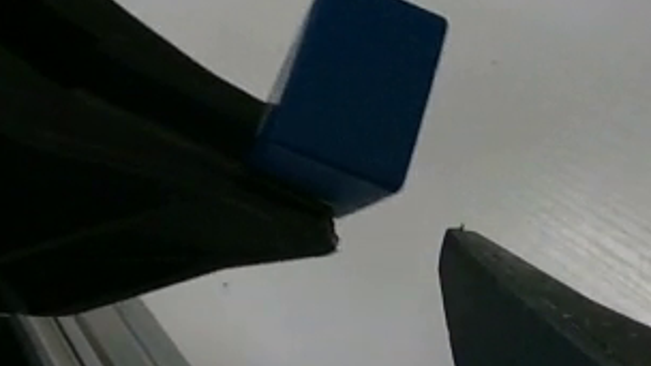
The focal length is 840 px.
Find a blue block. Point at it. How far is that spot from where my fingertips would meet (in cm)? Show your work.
Where the fingertips would meet: at (197, 247), depth ≈ 14.9 cm
Blue block: at (347, 108), depth ≈ 17.5 cm
Ahead = object depth − fingertip depth = 17.5 − 14.9 = 2.6 cm
Right of the fingertips ≈ 3.0 cm
Down from the fingertips ≈ -2.6 cm
Total distance = √(ahead² + right² + down²) = √(2.6² + 3.0² + (-2.6)²) = 4.7 cm
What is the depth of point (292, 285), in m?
0.419
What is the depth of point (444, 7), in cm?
42.3
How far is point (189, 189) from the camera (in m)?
0.186
